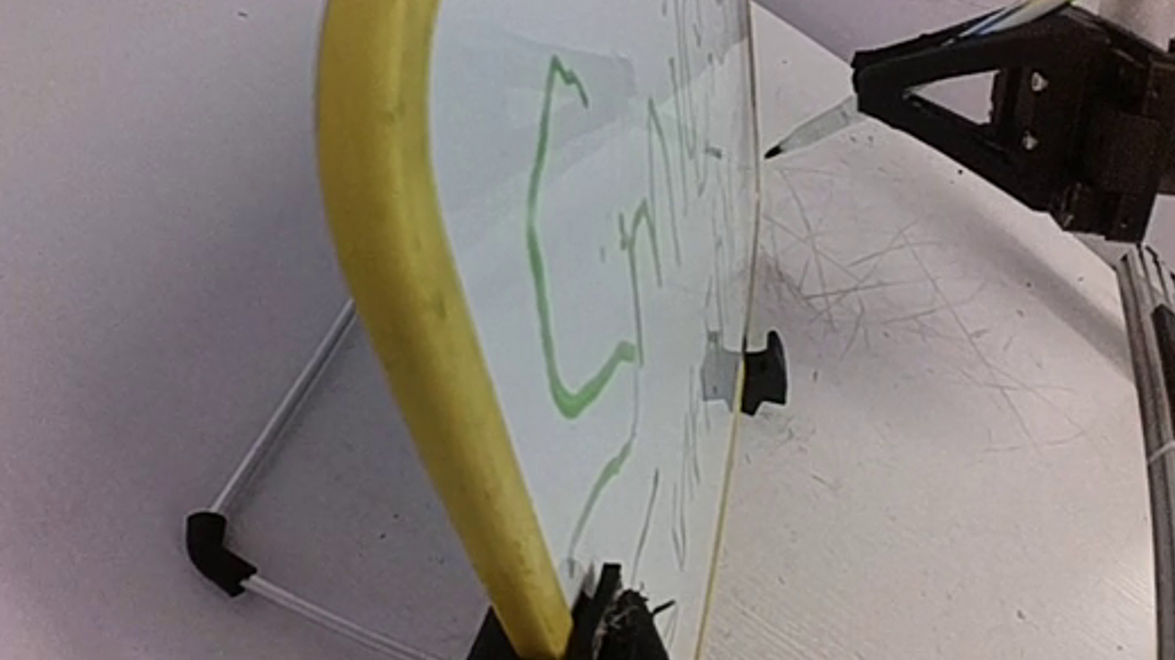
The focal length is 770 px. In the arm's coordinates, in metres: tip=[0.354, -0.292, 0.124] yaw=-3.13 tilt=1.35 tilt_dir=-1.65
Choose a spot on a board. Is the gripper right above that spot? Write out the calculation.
Board: at (538, 162)
Where the gripper would land: (575, 620)
Offset right in the picture ~ -0.023 m
Offset up in the picture ~ 0.024 m
Picture right, in the arm's axes = (cos(yaw), sin(yaw)) = (cos(-3.13), sin(-3.13)) = (-1.000, -0.012)
Picture up, in the arm's axes = (-sin(yaw), cos(yaw)) = (0.012, -1.000)
Move = offset right * picture right + offset up * picture up = -0.023 * (-1.000, -0.012) + 0.024 * (0.012, -1.000) = (0.023, -0.024) m
Goal = tip + move = (0.354, -0.292) + (0.023, -0.024) = (0.377, -0.316) m
Length of the move = sqrt(0.023**2 + (-0.024)**2) = 0.033 m
Lined up (within 0.02 m)? 0.033 >= 0.02, so no
